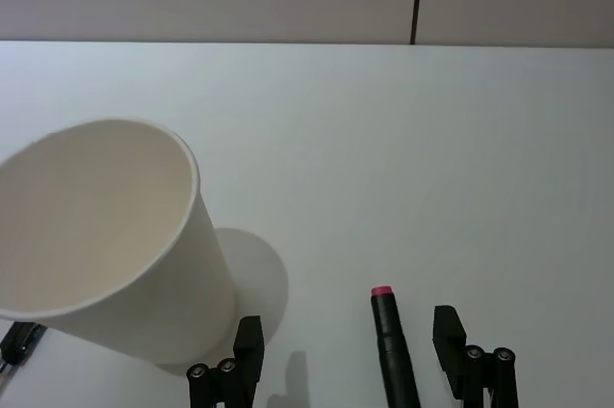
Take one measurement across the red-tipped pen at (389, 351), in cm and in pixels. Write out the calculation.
Physical size ≈ 1.5 cm
Edges: (379, 354), (407, 348)
Size in the image = √((407 - 379)² + (354 - 348)²) = 29 px
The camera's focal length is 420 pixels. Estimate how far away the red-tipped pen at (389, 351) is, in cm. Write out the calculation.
Distance from the camera = focal length · physical size / size in the image = 420 · 1.5 / 29 = 21.7 cm
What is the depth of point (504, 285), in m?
0.249
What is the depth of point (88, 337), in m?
0.158
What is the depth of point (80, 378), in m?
0.229
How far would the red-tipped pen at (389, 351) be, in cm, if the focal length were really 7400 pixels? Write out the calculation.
Distance from the camera = focal length · physical size / size in the image = 7400 · 1.5 / 29 = 382.8 cm
